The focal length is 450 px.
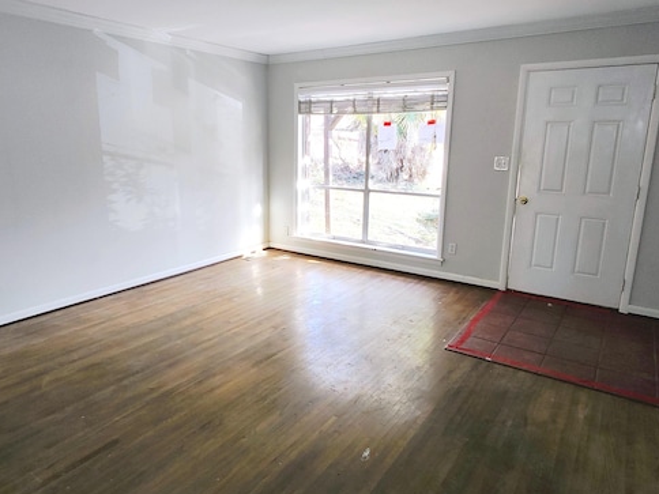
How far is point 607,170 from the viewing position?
389 centimetres

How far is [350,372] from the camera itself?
9.52 feet

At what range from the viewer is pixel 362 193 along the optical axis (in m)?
5.29

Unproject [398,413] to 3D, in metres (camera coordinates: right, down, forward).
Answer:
(0.37, 0.91, 2.50)

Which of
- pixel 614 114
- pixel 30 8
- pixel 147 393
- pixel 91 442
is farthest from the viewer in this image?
pixel 614 114

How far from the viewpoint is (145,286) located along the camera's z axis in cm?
441

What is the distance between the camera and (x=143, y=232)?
4338mm

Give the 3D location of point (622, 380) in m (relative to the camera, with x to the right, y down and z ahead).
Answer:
(1.82, 0.83, 2.92)

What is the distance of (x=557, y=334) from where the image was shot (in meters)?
3.57

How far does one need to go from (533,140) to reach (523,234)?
871 millimetres

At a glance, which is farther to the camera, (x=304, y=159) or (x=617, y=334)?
(x=304, y=159)

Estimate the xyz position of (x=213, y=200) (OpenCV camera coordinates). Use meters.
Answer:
(-1.34, -0.53, 5.05)

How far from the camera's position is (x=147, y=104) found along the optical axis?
13.6 ft

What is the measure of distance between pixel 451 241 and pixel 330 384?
2.49m

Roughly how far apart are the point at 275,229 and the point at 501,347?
3444 millimetres

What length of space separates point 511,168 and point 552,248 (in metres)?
0.83

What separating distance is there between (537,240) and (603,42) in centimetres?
172

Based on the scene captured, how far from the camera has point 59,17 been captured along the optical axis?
10.9ft

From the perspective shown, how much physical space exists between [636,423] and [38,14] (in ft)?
15.5

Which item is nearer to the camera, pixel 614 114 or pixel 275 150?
pixel 614 114

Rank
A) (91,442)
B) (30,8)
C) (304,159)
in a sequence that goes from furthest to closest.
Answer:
1. (304,159)
2. (30,8)
3. (91,442)

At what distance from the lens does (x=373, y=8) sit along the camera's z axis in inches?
133

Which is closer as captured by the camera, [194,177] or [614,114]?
[614,114]
